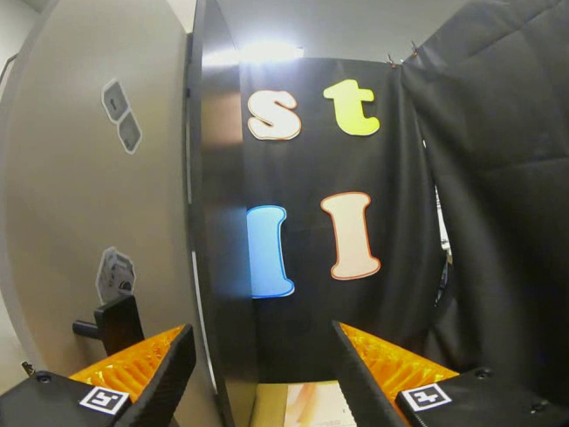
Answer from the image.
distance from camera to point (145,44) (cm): 20.1
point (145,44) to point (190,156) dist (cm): 16.0
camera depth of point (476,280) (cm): 63.4
